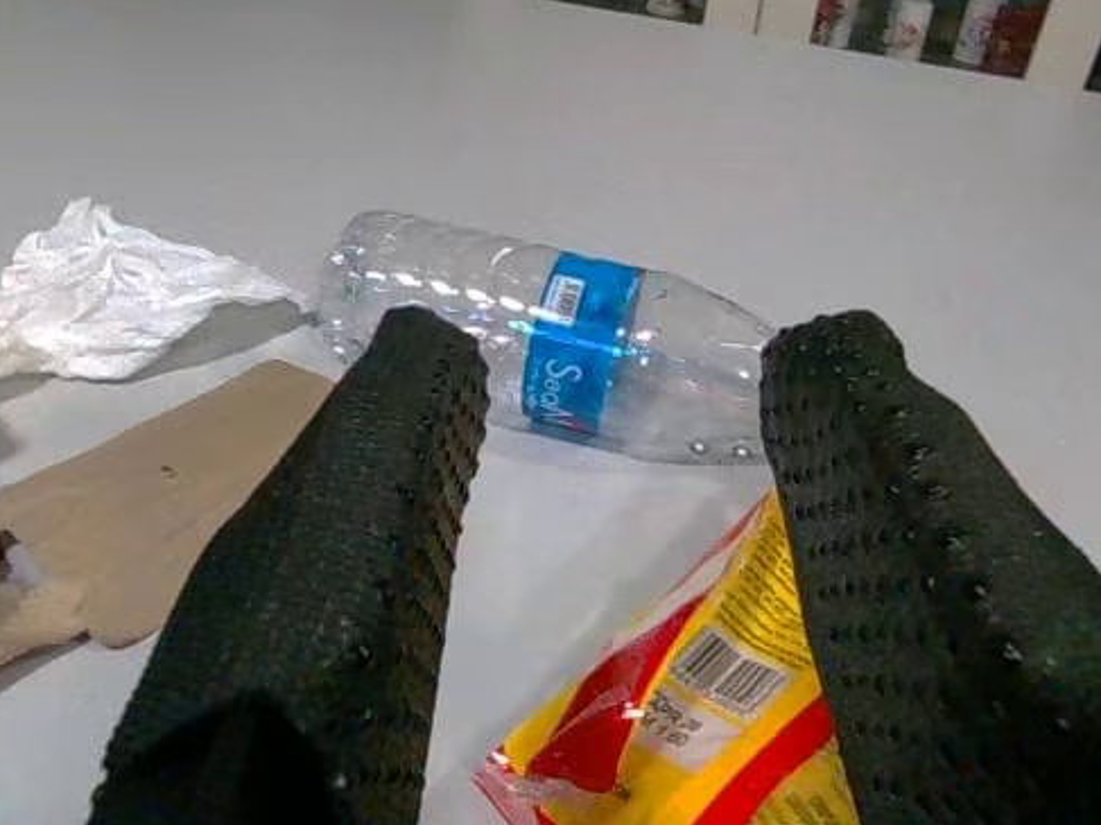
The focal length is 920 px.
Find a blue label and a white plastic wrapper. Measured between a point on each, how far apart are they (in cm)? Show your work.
Blue label: at (582, 324), depth ≈ 24.7 cm
White plastic wrapper: at (93, 297), depth ≈ 28.2 cm
Difference in the image plane ≈ 15.0 cm
Depth difference = 28.2 - 24.7 = 3.5 cm
Distance = √(difference in the image plane² + depth difference²) = √(15.0² + 3.5²) = 15.4 cm
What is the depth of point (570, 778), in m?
0.154
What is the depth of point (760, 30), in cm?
101.8
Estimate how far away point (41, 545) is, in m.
0.201
